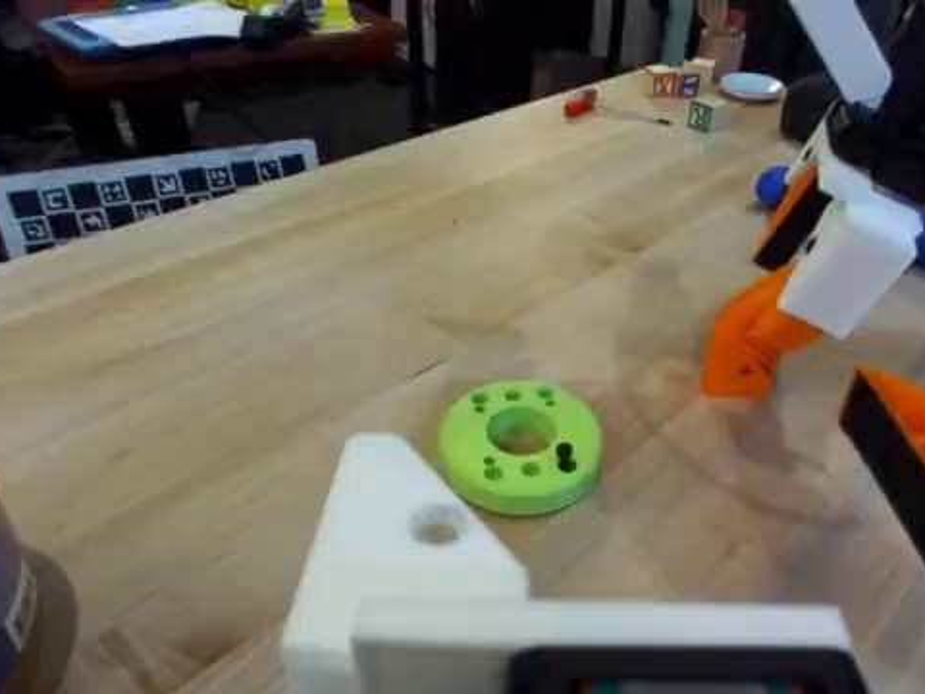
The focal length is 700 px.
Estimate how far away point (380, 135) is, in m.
3.001
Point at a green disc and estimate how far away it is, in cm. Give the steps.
Position in the image: (519, 430)
Edge pixels: (440, 448), (600, 448)
Size in pixels = 600 − 440 = 160 px
True size ≈ 8.5 cm
Depth = focal length × true size ÷ size in pixels = 700 × 8.5 ÷ 160 = 37.2 cm
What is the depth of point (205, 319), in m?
0.484
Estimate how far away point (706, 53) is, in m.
0.977
